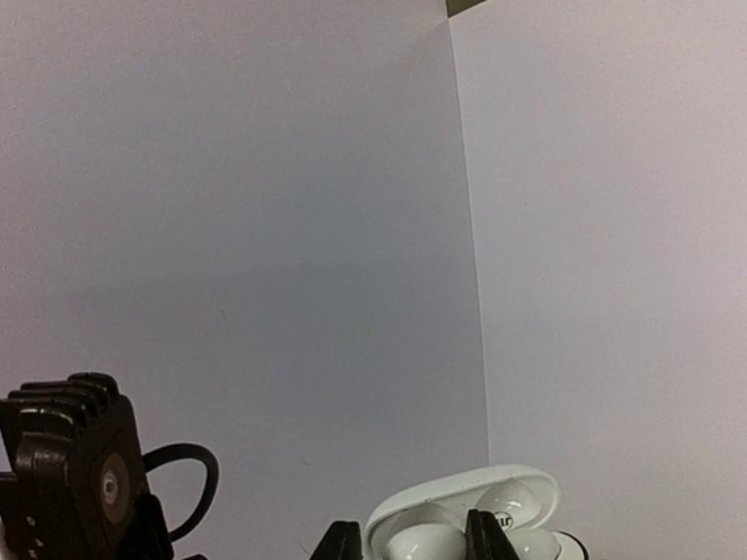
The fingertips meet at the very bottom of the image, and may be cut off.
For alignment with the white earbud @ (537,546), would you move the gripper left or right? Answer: I'm going with right.
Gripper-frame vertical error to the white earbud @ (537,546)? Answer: A correction of 12 millimeters down.
